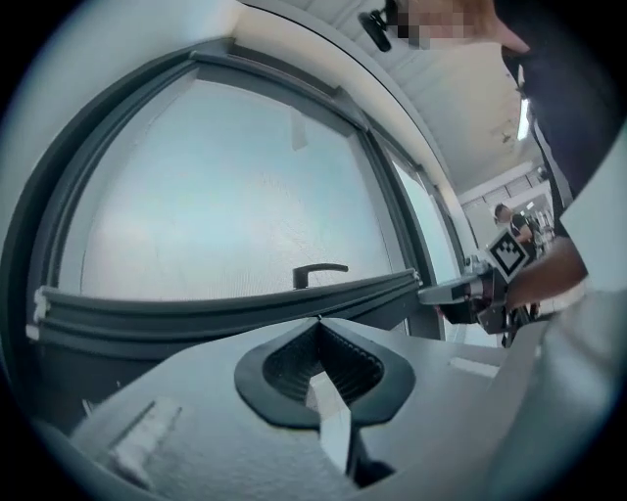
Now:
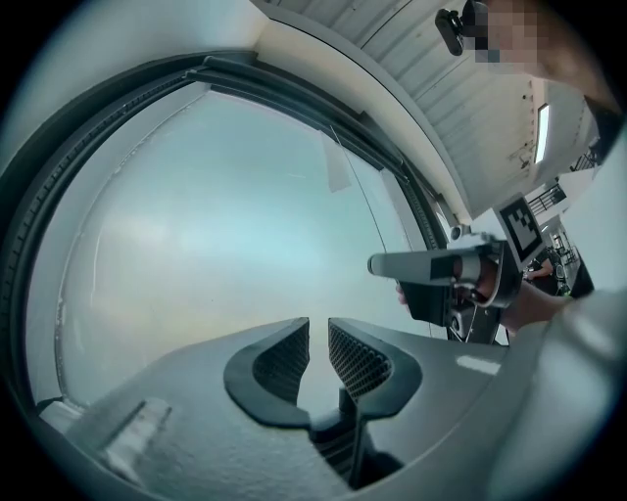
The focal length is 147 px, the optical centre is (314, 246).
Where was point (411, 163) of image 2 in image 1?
[389, 135]
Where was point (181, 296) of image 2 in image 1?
[186, 208]
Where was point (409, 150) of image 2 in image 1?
[383, 120]
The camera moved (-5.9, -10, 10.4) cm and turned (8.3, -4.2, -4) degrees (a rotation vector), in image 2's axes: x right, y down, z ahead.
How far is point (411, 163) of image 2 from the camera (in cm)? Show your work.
Same point in image 1: (389, 135)
Lens distortion: too large to triangulate
Depth ≈ 130.0 cm
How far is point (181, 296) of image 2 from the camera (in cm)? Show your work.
Same point in image 1: (186, 208)
Lens distortion: too large to triangulate
Depth ≈ 11.8 cm
